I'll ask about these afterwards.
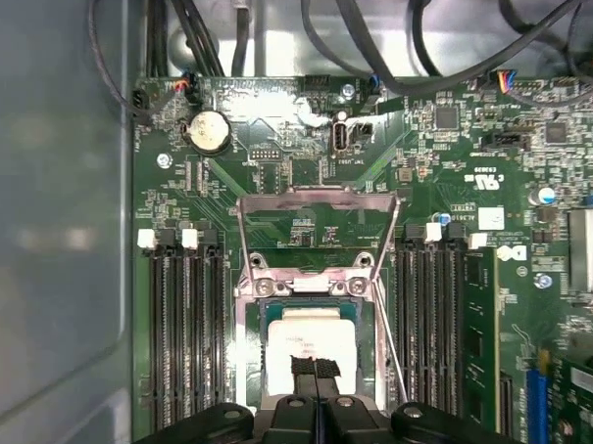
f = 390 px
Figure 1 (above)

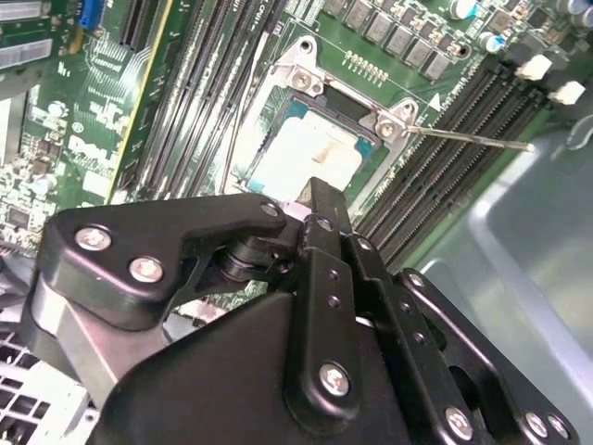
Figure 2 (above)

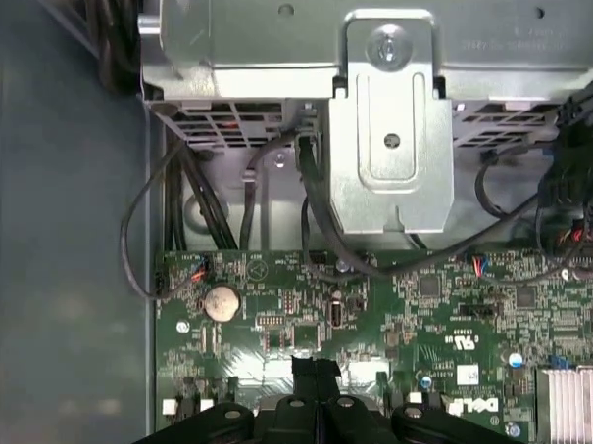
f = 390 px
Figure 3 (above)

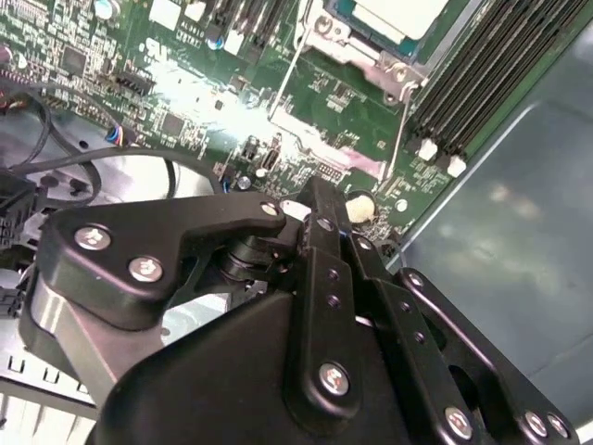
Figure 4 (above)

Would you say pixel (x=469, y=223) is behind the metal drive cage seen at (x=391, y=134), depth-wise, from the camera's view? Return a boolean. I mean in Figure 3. True
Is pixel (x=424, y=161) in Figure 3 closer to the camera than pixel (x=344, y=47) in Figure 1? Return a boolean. True
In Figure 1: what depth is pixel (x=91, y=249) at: 163 millimeters.
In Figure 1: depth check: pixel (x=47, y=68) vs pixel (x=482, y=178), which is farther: Pixel (x=482, y=178).
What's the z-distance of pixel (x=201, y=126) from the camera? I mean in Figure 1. 195 millimeters.
